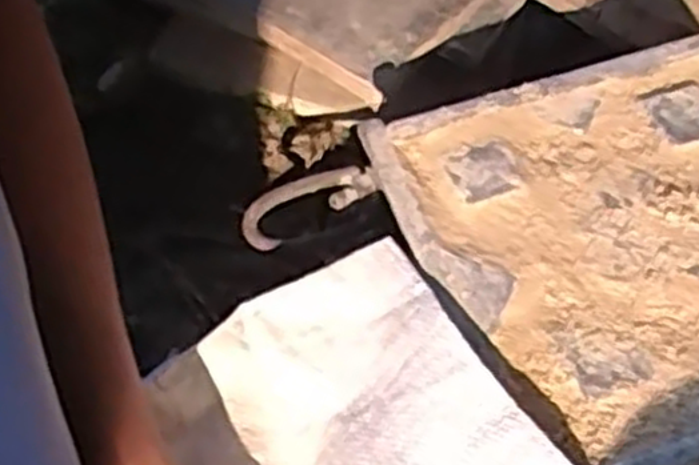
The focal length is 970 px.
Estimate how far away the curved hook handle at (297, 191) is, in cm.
56.4
